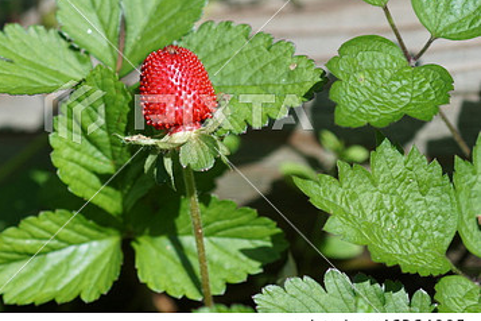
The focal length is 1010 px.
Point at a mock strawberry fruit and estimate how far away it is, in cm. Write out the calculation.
Location: (175, 91)
Endpoints: (163, 47), (187, 130)
Span in the image = √((187 − 163)² + (130 − 47)²) = 86 px
Physical span ≈ 1.2 cm
Depth = focal length × physical span / span in the image = 1010 × 1.2 / 86 = 14.1 cm
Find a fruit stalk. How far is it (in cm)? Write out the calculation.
Location: (198, 235)
Endpoints: (187, 167), (209, 306)
Span in the image = √((209 − 187)² + (306 − 167)²) = 141 px
Physical span ≈ 2.1 cm
Depth = focal length × physical span / span in the image = 1010 × 2.1 / 141 = 15.0 cm
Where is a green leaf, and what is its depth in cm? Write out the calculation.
Location: (340, 297)
Endpoints: (255, 296), (430, 300)
Span in the image = √((430 − 255)² + (300 − 296)²) = 175 px
Physical span ≈ 2.6 cm
Depth = focal length × physical span / span in the image = 1010 × 2.6 / 175 = 15.0 cm
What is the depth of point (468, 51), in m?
0.182
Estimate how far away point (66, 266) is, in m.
0.165
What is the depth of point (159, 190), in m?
0.171
